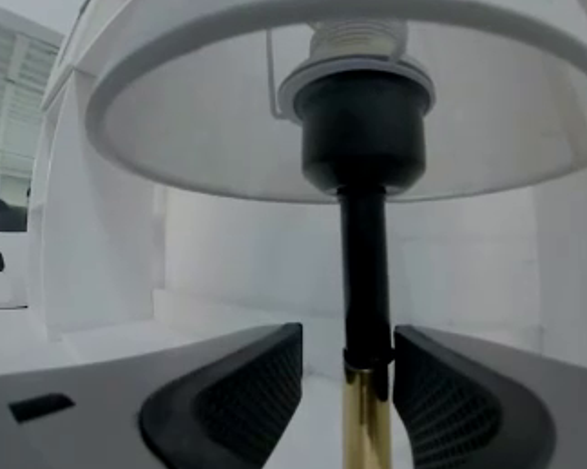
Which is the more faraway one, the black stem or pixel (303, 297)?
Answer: Pixel (303, 297).
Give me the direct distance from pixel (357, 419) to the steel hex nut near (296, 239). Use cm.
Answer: I can't find the steel hex nut in this picture.
